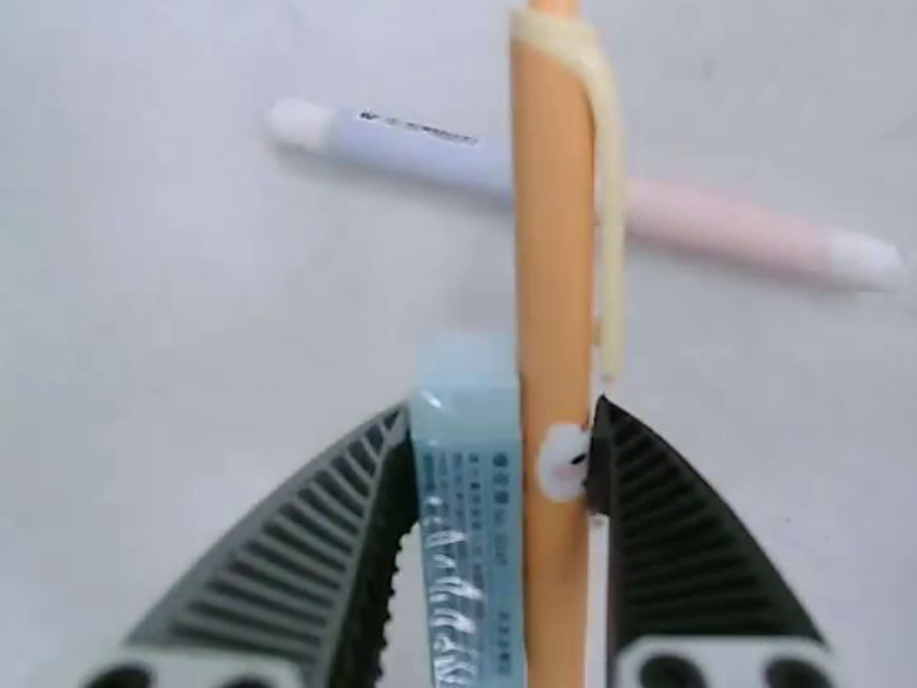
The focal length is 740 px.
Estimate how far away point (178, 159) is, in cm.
19.4
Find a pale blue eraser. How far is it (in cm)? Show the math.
Pixel: (464, 408)
Endpoints: (419, 514), (519, 510)
Size in the image = sqrt((519 - 419)**2 + (514 - 510)**2) = 100 px
True size ~ 1.6 cm
Depth = focal length * true size / size in the image = 740 * 1.6 / 100 = 11.8 cm
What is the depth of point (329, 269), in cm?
19.9
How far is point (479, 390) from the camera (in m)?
0.113
